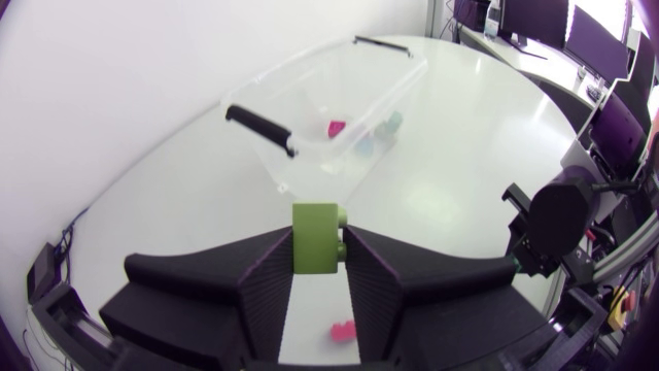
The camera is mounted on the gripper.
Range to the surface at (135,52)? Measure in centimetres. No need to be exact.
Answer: 36 centimetres
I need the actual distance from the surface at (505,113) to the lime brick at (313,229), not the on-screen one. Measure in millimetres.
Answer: 670 millimetres
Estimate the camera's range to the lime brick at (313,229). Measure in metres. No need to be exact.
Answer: 0.10 metres
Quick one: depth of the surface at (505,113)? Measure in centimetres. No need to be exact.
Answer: 49 centimetres
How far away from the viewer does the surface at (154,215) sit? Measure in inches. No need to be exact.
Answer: 15 inches
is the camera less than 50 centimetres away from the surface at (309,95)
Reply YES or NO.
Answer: YES
